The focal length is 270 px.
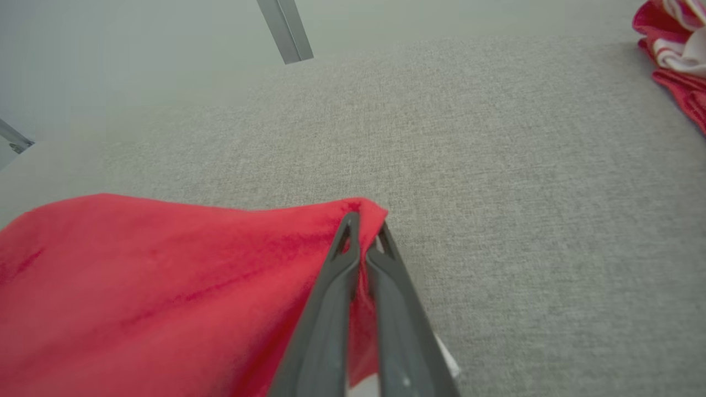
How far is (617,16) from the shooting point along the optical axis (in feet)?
0.733

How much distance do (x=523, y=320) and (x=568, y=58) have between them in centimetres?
20.0

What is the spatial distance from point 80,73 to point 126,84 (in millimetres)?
119

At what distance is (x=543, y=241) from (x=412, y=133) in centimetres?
9.8

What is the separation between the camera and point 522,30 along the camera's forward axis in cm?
23.9

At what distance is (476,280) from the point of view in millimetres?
119

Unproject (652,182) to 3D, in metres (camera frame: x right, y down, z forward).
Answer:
(0.146, -0.007, 0.127)

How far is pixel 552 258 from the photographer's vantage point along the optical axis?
0.117 meters

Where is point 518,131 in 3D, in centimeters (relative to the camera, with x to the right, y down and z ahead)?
(10.0, -3.9, 16.3)

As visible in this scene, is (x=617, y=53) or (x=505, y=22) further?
(x=505, y=22)

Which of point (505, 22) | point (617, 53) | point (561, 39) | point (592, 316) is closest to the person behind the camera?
point (592, 316)

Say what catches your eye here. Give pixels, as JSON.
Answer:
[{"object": "folded red garment", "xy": [673, 50]}, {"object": "red cloth", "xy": [166, 287]}]

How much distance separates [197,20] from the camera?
0.564m

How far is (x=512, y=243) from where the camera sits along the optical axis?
125 mm

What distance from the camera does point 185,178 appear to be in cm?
21.1

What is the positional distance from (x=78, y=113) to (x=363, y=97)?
101.0cm

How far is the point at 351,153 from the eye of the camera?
0.183 m

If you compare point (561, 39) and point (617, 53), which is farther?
point (561, 39)
